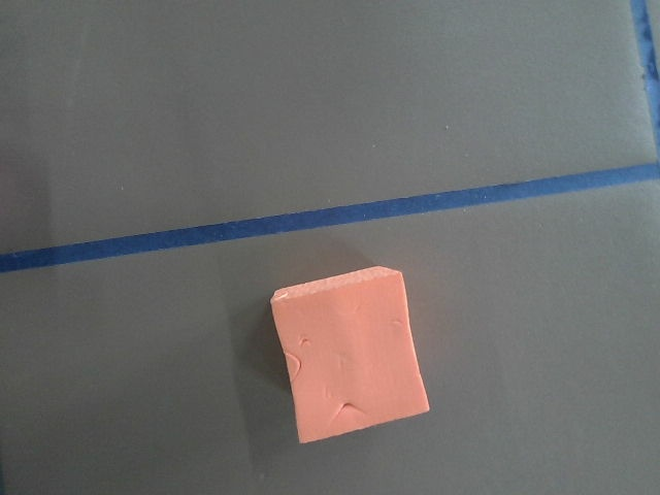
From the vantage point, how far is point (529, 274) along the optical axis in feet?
0.891

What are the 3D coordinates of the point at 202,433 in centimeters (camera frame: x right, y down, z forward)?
(-6.9, 9.9, 25.8)

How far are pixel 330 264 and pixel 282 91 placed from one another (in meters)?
0.098

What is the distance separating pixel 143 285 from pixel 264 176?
0.087m

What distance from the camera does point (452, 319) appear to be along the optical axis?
269 millimetres

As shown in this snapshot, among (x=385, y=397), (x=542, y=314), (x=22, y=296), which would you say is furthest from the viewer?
(x=542, y=314)

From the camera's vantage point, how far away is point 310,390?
0.203m

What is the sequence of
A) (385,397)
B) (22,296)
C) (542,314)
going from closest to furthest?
(385,397), (22,296), (542,314)

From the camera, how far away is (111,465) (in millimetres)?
255

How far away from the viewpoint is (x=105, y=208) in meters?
0.255

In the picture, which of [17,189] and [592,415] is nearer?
[17,189]

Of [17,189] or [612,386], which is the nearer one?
[17,189]

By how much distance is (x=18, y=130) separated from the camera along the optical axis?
252 millimetres

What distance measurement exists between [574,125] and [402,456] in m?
0.211

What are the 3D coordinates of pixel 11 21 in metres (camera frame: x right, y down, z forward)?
(-0.169, -0.121, 0.252)

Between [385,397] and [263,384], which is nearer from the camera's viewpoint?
[385,397]

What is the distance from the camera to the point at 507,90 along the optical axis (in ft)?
0.887

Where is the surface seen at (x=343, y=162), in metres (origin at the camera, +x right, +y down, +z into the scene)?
(0.008, -0.048, 0.263)

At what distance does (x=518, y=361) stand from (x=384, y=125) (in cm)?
15.3

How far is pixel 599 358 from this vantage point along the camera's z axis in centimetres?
27.5

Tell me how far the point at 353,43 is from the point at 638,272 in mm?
210

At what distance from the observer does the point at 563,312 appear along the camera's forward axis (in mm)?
273

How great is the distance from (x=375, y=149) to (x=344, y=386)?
0.428ft
